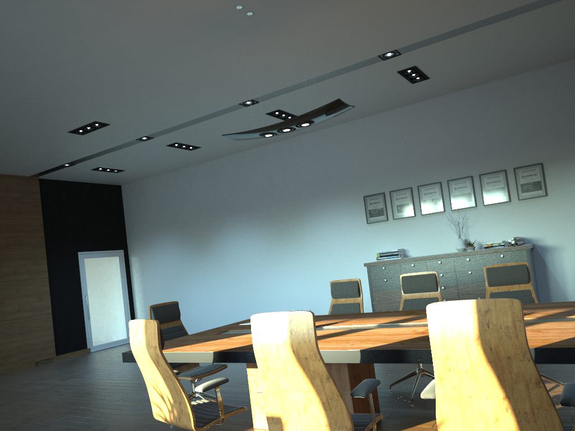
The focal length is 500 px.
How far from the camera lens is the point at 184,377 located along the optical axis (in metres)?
4.69

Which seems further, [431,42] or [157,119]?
[157,119]

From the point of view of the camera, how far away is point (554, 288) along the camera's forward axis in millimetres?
7090

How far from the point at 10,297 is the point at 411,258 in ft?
23.9

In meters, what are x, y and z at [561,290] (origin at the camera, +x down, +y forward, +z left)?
(0.74, 7.05, -3.88)

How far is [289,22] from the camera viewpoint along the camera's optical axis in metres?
4.88

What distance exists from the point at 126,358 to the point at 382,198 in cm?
545

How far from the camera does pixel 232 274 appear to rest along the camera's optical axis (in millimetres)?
10176

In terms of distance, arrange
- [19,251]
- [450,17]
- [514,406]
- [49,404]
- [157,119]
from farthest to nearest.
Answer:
[19,251]
[157,119]
[49,404]
[450,17]
[514,406]

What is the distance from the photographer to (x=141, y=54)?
5162 millimetres

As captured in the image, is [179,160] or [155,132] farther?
[179,160]

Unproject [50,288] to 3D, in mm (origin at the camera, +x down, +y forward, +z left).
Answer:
(1005, 10055, 4784)

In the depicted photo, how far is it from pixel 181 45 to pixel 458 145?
15.2 feet

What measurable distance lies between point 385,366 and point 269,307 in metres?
4.01

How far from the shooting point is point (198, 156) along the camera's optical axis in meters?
9.97

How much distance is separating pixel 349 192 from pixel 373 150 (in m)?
0.83

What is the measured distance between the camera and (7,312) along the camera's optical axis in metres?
9.16

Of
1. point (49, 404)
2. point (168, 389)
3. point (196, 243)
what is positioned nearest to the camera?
point (168, 389)

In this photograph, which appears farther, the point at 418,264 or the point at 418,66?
the point at 418,264

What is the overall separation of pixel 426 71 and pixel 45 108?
5.01m

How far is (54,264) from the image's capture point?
33.5ft

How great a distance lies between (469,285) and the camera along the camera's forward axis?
23.0ft

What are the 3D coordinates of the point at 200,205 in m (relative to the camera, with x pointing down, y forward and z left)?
(-0.70, 10.58, 1.85)
